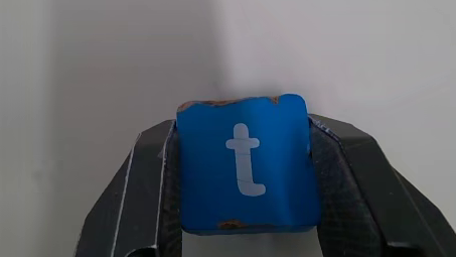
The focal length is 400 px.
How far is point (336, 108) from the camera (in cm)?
10.7
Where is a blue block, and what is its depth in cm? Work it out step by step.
Position in the image: (247, 164)
Endpoints: (245, 98), (251, 231)
Span in pixels = √((251 − 245)² + (231 − 98)²) = 133 px
Physical span ≈ 3.1 cm
Depth = focal length × physical span / span in pixels = 400 × 3.1 / 133 = 9.3 cm
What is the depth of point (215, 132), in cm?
9.6
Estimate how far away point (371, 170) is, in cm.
6.9
